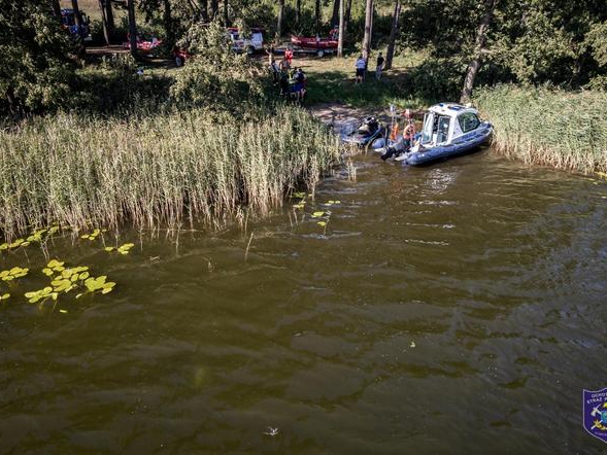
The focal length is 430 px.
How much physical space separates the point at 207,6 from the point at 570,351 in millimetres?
18828

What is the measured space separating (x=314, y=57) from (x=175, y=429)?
28285mm

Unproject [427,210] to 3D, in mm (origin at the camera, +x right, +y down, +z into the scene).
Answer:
(3032, -417, 10418)

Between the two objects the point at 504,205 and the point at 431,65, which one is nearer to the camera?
the point at 504,205

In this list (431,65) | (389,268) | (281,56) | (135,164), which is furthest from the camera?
(281,56)

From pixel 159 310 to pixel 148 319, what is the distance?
245 millimetres

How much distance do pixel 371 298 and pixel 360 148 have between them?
9.28 metres

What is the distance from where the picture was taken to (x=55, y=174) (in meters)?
8.94

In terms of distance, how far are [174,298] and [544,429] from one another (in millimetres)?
5343

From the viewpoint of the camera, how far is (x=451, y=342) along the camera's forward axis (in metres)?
5.95

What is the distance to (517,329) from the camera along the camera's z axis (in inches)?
244

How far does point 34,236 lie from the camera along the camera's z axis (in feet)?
28.2

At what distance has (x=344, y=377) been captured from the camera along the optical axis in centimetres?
536

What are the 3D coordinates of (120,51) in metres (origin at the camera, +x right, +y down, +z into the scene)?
(-11.64, -11.15, 27.00)

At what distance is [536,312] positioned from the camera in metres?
6.57

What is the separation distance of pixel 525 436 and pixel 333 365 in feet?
7.41

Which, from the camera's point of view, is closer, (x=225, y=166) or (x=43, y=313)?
(x=43, y=313)

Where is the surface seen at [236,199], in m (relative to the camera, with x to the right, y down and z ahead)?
(-1.68, -0.71, 10.66)

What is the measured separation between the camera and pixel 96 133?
10.8 metres

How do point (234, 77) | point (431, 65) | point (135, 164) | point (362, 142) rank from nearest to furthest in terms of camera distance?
point (135, 164) < point (234, 77) < point (362, 142) < point (431, 65)

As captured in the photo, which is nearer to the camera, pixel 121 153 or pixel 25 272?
pixel 25 272

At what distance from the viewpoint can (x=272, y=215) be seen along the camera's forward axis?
1006cm

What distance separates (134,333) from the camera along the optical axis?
6.12 m
